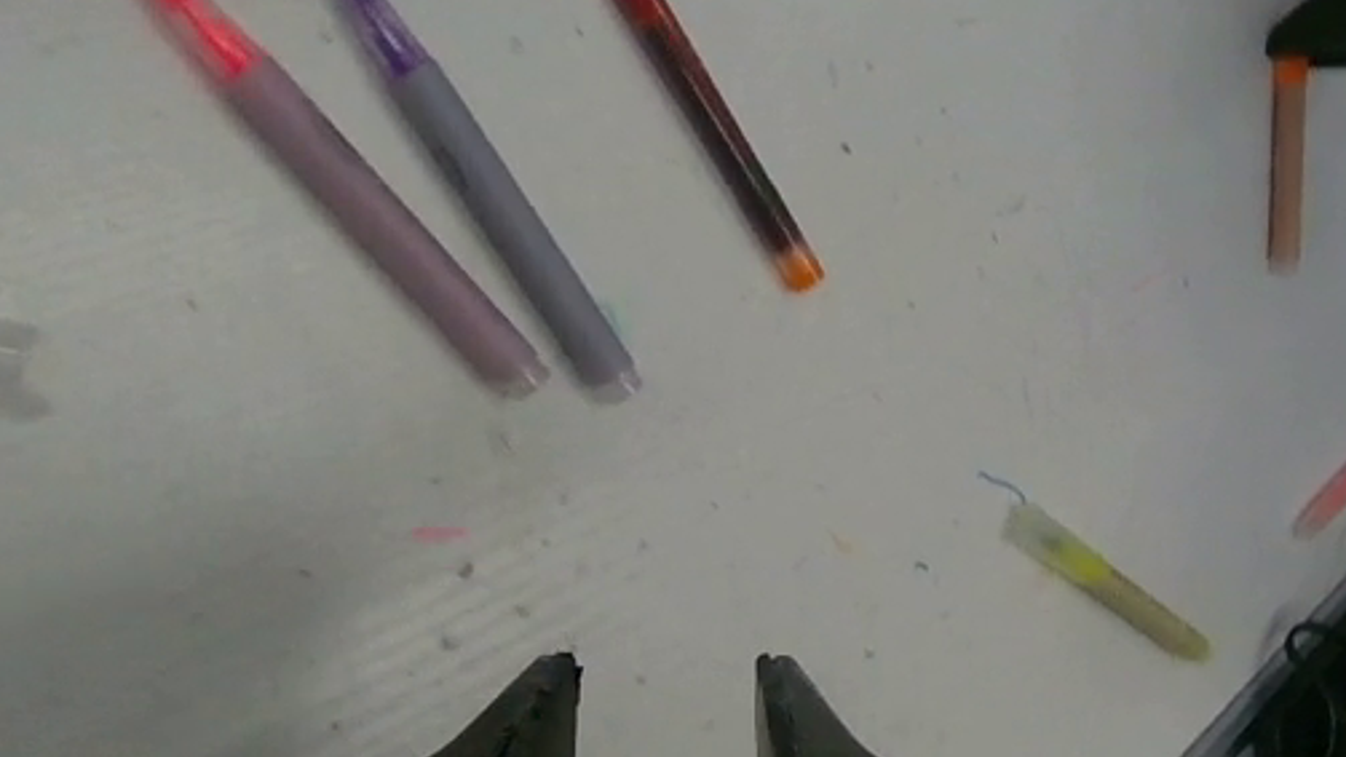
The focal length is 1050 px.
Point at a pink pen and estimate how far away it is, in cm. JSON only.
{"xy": [338, 169], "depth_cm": 19.8}
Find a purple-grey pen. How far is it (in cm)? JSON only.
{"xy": [485, 177], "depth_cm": 21.6}
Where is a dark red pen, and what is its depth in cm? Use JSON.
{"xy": [681, 70], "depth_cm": 24.8}
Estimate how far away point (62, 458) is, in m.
0.177
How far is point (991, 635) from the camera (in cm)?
32.5
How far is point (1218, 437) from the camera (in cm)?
41.0
